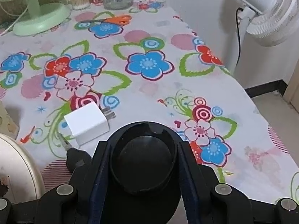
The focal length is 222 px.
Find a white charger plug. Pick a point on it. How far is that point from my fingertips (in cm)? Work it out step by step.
Where the fingertips would meet: at (144, 152), depth ≈ 12.9 cm
White charger plug: at (88, 124), depth ≈ 25.7 cm
Ahead = object depth - fingertip depth = 25.7 - 12.9 = 12.8 cm
Right of the fingertips ≈ -6.7 cm
Down from the fingertips ≈ 0.3 cm
Straight-line distance = √(ahead² + right² + down²) = √(12.8² + (-6.7)² + 0.3²) = 14.5 cm
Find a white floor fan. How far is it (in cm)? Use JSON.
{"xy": [271, 7], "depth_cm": 58.8}
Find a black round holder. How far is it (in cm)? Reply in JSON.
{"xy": [143, 180], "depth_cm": 10.9}
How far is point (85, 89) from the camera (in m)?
0.335
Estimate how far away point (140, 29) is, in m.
0.472
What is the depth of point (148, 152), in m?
0.120
